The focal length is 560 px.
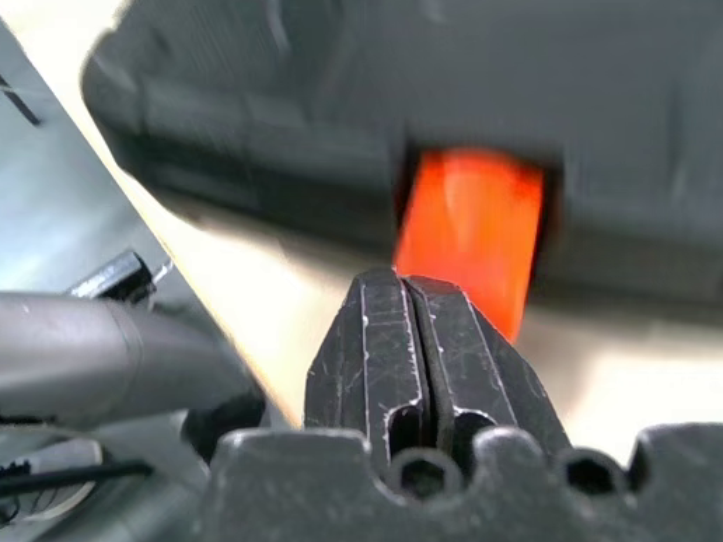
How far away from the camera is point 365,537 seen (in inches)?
1.67

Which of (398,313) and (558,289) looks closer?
(398,313)

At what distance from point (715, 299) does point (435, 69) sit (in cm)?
8.2

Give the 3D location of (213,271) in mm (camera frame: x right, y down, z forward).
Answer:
(-52, 0, 195)

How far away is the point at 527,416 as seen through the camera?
0.06 m

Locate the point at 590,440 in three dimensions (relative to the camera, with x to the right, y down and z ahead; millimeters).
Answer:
(66, 48, 158)

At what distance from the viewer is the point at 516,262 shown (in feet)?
0.36

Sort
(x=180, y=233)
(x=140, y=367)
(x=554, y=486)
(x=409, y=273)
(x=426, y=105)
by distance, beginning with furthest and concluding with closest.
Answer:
(x=140, y=367) > (x=180, y=233) > (x=426, y=105) > (x=409, y=273) > (x=554, y=486)

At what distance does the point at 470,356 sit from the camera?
2.73 inches

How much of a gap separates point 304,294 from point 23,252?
3.637 ft

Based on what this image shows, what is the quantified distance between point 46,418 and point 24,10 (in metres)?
0.26

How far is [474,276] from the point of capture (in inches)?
4.10

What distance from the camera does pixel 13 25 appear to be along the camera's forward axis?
261 mm

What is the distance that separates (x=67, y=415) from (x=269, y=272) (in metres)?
0.29

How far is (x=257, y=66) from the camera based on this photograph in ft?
0.46

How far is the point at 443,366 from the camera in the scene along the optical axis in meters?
0.07

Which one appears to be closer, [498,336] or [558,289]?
[498,336]

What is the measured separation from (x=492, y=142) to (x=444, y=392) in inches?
2.83

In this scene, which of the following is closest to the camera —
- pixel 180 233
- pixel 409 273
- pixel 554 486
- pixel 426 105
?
pixel 554 486

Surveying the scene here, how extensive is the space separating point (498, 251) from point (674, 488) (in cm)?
6.5

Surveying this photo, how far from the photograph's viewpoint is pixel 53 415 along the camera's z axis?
387 millimetres

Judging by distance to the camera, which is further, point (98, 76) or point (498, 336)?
point (98, 76)

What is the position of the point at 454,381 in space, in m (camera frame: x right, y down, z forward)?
(0.011, 0.013, 0.065)
